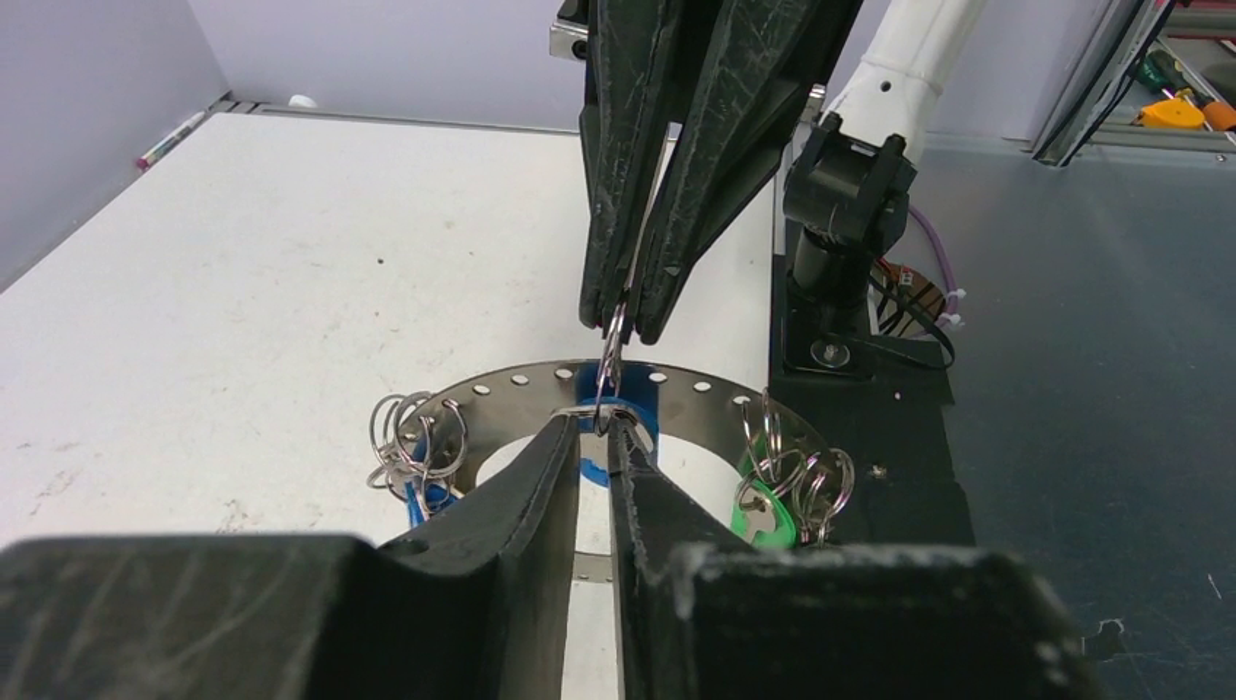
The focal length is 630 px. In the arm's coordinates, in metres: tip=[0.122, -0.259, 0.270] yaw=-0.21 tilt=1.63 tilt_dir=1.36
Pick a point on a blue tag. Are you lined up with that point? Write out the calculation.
Blue tag: pixel (642, 397)
Going straight down, the gripper lands: below the picture
Error right in the picture ≈ 0.012 m
Error up in the picture ≈ 0.013 m
Picture right, in the arm's axes = (cos(yaw), sin(yaw)) = (cos(-0.21), sin(-0.21)) = (0.978, -0.208)
Picture up, in the arm's axes = (-sin(yaw), cos(yaw)) = (0.208, 0.978)
Move = error right × picture right + error up × picture up = 0.012 × (0.978, -0.208) + 0.013 × (0.208, 0.978) = (0.014, 0.010) m
Goal = tip + move = (0.122, -0.259) + (0.014, 0.010) = (0.136, -0.249) m
Length of the move = √(0.014² + 0.010²) = 0.017 m
Lined up (within 0.02 m)? 0.017 < 0.02, so yes
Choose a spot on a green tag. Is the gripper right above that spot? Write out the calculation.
Green tag: pixel (763, 515)
Going straight down, the gripper lands: below the picture
Error right in the picture ≈ 0.046 m
Error up in the picture ≈ -0.003 m
Picture right, in the arm's axes = (cos(yaw), sin(yaw)) = (cos(-0.21), sin(-0.21)) = (0.978, -0.208)
Picture up, in the arm's axes = (-sin(yaw), cos(yaw)) = (0.208, 0.978)
Move = error right × picture right + error up × picture up = 0.046 × (0.978, -0.208) + (-0.003) × (0.208, 0.978) = (0.044, -0.013) m
Goal = tip + move = (0.122, -0.259) + (0.044, -0.013) = (0.166, -0.272) m
Length of the move = √(0.044² + (-0.013)²) = 0.046 m
Lined up (within 0.02 m)? 0.046 ≥ 0.02, so no
